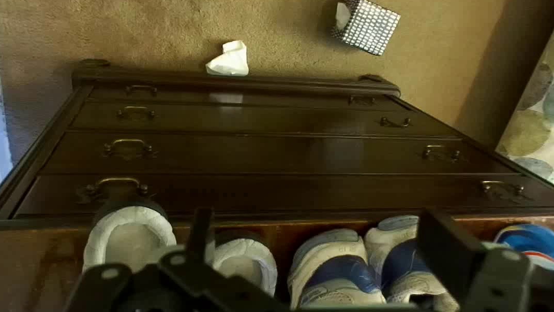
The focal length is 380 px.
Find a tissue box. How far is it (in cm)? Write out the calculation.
Location: (364, 27)
Endpoints: (337, 13), (391, 36)
Apparent size = √((391 − 337)² + (36 − 13)²) = 59 px
True size ≈ 16.0 cm
Depth = focal length × true size / apparent size = 380 × 16.0 / 59 = 103.1 cm
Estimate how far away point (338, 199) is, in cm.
51.1
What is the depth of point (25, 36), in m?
1.017
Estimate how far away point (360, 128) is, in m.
0.816
